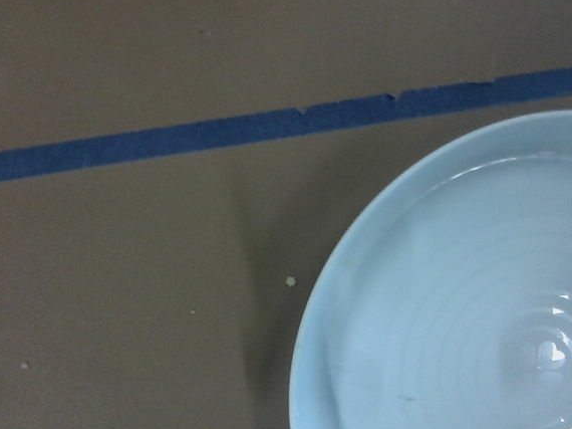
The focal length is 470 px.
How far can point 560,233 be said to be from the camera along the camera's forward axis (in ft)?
0.543

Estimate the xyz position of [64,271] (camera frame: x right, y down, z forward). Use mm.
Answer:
(-76, 20, 162)

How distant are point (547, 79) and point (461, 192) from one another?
2.00 inches

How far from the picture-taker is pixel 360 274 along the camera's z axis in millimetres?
163

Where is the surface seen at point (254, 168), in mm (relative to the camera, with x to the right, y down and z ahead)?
(-11, -16, 162)

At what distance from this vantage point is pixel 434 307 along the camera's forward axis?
16.7cm

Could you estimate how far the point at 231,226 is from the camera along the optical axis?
0.535 ft

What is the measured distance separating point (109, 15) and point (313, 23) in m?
0.067

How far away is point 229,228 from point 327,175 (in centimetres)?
3.9

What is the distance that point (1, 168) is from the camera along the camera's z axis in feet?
0.519

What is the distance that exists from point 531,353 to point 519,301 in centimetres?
2.1

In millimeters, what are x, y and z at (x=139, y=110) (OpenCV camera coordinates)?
(-49, -35, 158)

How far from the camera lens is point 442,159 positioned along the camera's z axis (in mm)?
155

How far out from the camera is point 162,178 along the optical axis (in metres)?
0.161

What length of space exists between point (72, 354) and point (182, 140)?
0.084 meters

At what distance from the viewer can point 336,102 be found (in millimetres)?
160

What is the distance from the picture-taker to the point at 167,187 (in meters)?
0.161
